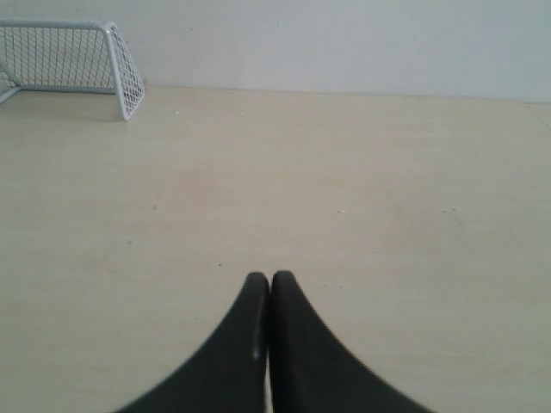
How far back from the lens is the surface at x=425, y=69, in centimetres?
64.1 centimetres
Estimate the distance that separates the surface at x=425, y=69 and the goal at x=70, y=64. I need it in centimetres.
52.7 centimetres
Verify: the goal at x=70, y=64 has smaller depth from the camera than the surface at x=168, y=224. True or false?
False
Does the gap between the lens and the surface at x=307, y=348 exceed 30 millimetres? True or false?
True
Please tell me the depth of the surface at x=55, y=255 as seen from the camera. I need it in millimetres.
370 millimetres
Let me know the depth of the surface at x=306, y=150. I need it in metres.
0.528 metres
